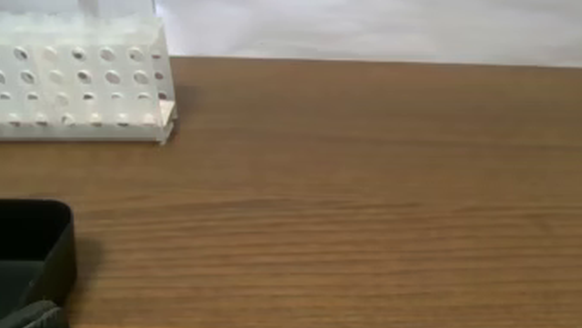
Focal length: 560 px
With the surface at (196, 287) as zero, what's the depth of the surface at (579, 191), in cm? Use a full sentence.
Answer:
Seen from the camera, the surface at (579, 191) lies further off than the surface at (196, 287) by about 6.5 centimeters.
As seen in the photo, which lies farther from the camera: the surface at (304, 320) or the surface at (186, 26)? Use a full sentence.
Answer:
Comparing how far the surface at (304, 320) and the surface at (186, 26) are from the camera, the farther is the surface at (186, 26).
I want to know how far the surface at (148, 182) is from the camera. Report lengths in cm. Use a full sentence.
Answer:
The camera is separated from the surface at (148, 182) by 43.4 centimeters.
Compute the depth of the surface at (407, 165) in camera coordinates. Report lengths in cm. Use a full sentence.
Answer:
From the lens, the surface at (407, 165) is about 44.1 centimeters away.
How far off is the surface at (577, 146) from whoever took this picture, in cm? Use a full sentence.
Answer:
Relative to the camera, the surface at (577, 146) sits at a depth of 45.8 centimeters.
